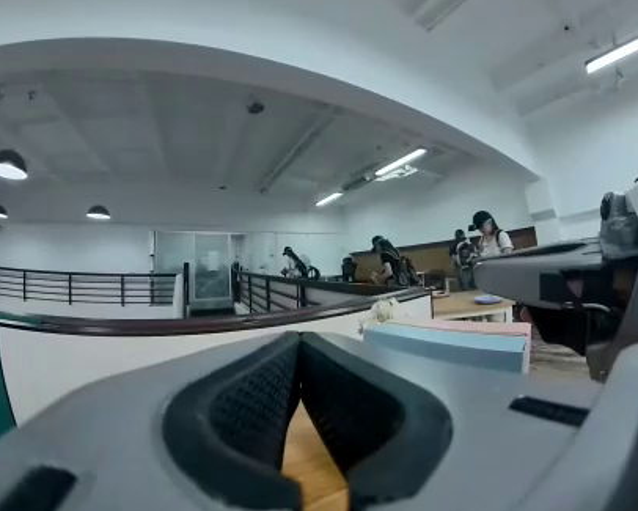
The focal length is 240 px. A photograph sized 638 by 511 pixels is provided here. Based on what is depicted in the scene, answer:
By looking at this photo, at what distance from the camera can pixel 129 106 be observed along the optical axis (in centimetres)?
236.7

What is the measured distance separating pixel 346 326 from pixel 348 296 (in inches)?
40.61

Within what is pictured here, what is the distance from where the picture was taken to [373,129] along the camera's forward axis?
12.202ft

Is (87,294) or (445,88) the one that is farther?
(87,294)

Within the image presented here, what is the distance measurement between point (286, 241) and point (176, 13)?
5564mm

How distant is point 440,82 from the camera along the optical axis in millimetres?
1666

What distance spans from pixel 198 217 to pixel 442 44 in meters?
5.731

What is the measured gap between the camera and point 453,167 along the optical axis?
4.435 m

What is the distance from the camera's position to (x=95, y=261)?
4175mm

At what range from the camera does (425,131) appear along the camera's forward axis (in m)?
1.656

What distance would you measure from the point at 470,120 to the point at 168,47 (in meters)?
2.419

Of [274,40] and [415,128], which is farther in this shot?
[415,128]

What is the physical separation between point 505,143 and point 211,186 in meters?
5.921

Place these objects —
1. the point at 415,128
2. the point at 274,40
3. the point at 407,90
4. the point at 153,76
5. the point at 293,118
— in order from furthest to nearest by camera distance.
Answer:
1. the point at 293,118
2. the point at 153,76
3. the point at 415,128
4. the point at 407,90
5. the point at 274,40

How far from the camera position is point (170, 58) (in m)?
0.737

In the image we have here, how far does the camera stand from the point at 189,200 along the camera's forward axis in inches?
204.23

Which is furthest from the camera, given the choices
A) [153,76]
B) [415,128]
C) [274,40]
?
[153,76]

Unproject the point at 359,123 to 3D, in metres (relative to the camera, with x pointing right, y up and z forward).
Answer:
(0.695, 2.141, 3.496)

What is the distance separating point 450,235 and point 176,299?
5828 mm

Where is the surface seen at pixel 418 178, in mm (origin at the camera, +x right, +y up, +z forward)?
(2301, 1692, 5033)

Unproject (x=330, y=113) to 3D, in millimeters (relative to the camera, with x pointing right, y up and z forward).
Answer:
(210, 2112, 3168)

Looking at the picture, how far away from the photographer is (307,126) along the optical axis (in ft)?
11.762

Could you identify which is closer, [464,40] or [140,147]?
[464,40]
